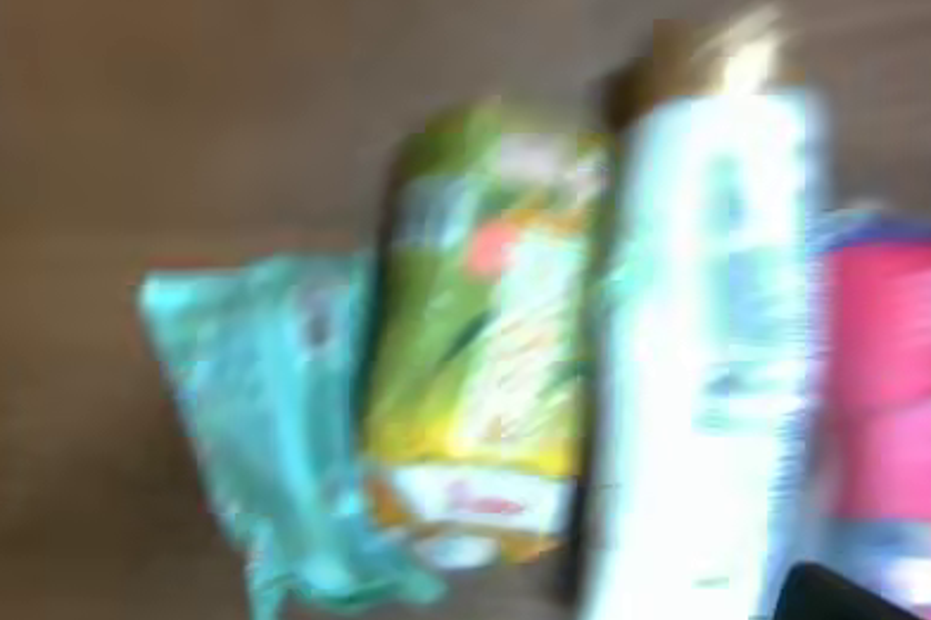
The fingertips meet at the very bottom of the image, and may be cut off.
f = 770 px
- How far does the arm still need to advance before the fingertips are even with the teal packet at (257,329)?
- The teal packet at (257,329): 160 millimetres.
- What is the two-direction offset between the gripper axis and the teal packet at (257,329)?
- The gripper should go 31 millimetres left and 39 millimetres down.
